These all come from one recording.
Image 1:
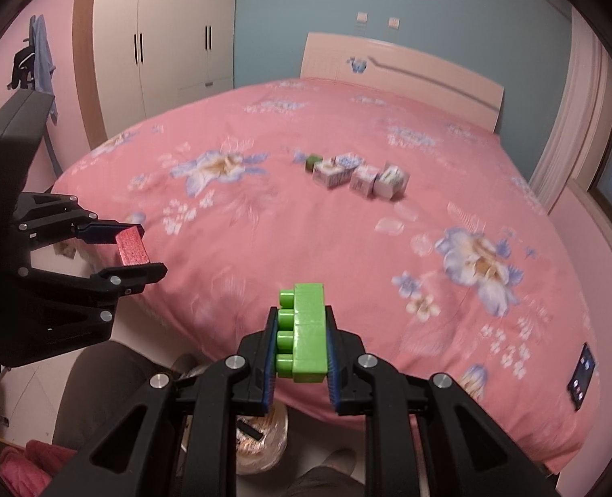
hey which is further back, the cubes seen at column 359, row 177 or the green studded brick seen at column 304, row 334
cubes
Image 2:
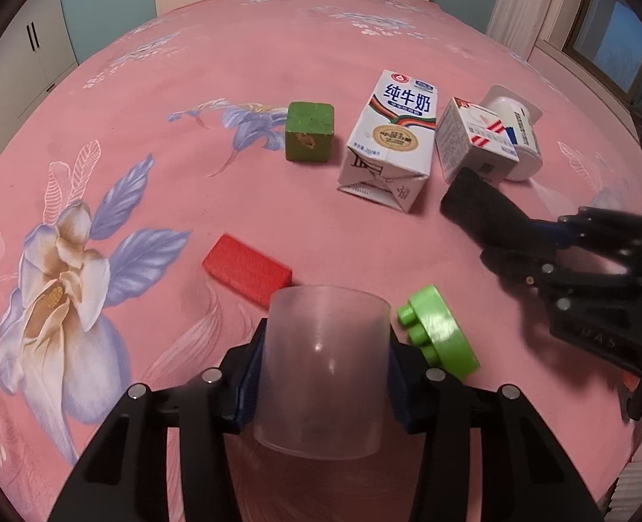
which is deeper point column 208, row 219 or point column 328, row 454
point column 208, row 219
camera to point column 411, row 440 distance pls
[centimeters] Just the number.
9.4
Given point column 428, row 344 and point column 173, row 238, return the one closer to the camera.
point column 428, row 344
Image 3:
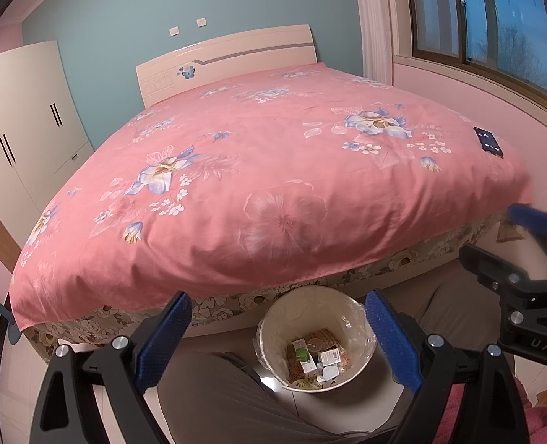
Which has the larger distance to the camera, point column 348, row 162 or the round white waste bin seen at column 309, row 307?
round white waste bin seen at column 309, row 307
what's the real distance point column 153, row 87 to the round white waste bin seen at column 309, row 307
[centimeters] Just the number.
240.7
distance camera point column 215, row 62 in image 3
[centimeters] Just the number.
183.8
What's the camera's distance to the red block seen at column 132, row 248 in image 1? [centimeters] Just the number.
14.7
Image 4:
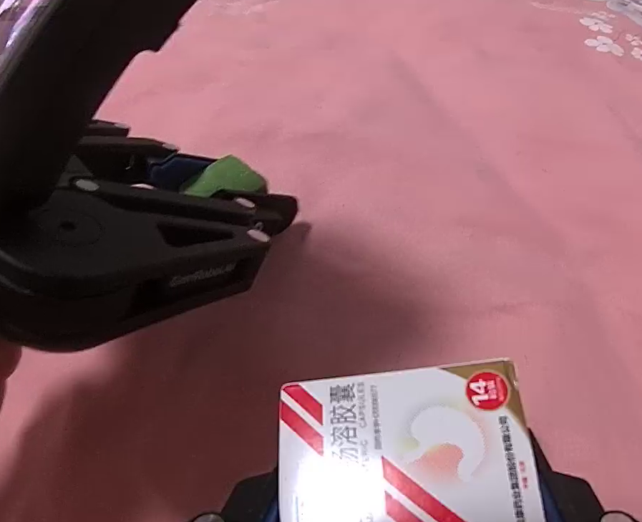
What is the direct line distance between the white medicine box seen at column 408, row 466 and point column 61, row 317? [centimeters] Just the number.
7.9
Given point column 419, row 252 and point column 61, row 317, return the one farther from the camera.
point column 419, row 252
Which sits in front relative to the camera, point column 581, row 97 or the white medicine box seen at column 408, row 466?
white medicine box seen at column 408, row 466
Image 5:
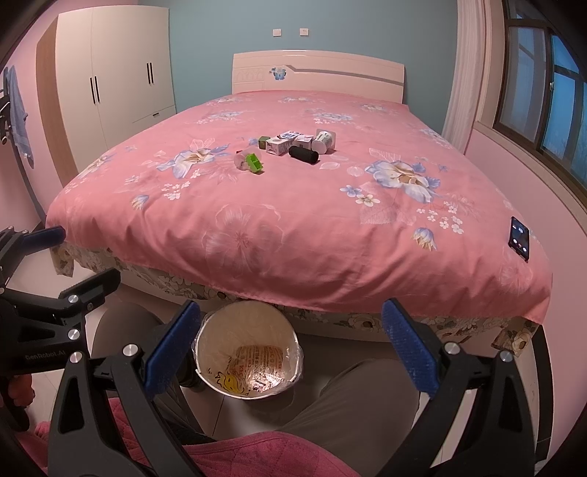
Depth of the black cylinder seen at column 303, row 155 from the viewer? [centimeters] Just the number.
56.5
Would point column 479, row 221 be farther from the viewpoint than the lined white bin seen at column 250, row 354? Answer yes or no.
no
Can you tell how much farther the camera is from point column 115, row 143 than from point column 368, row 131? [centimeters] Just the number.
71.1
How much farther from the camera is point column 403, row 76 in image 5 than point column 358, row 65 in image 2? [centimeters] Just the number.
133.6
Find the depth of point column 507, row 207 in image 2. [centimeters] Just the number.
12.6
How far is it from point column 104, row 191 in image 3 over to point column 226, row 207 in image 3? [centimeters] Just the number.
47.5
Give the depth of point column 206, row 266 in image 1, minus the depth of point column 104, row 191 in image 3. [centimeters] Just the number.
-23.5
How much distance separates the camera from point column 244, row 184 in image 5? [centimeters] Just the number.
46.4
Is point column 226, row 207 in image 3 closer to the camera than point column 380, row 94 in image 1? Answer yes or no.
yes
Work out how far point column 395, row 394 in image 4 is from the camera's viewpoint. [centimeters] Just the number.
8.8
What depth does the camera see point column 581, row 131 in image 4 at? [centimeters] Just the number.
21.8
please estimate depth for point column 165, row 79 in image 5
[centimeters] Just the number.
190.3
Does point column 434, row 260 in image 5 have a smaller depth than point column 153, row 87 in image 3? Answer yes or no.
yes
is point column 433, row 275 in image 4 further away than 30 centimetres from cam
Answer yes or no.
no
